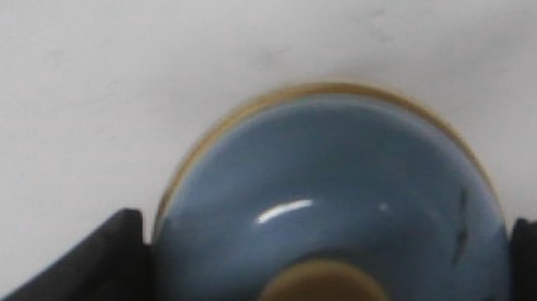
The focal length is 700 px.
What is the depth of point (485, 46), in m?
0.190
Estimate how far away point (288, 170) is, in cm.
10.0
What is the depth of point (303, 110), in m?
0.107
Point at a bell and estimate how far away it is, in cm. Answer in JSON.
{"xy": [331, 290], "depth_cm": 9.4}
